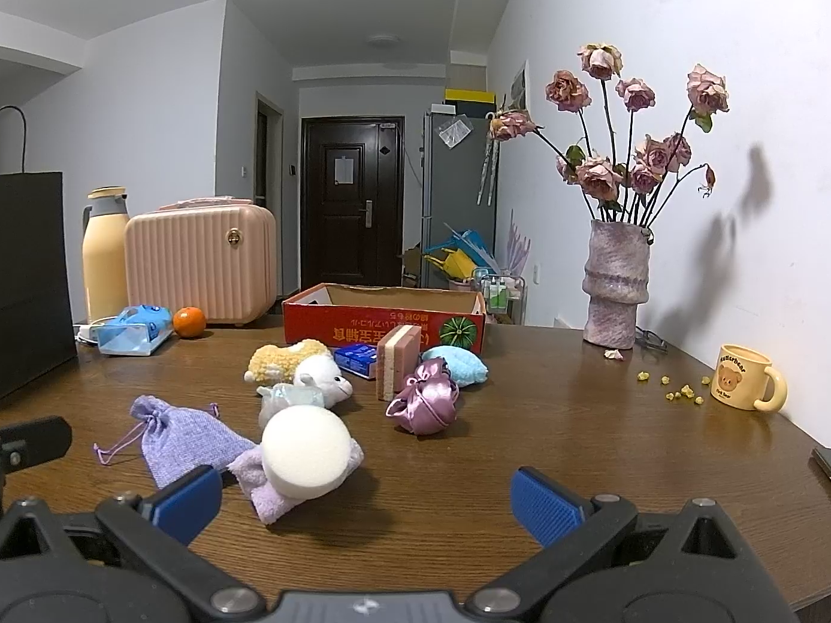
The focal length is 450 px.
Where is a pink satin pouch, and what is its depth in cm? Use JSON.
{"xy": [427, 400], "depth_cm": 43.8}
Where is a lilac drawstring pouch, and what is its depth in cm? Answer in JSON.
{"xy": [184, 439], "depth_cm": 35.4}
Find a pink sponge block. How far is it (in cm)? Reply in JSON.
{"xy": [397, 361], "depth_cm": 51.0}
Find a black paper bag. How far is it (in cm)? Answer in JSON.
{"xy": [2, 286], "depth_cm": 47.4}
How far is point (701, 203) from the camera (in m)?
0.685
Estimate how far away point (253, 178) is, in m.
3.543
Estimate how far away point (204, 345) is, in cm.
73.4
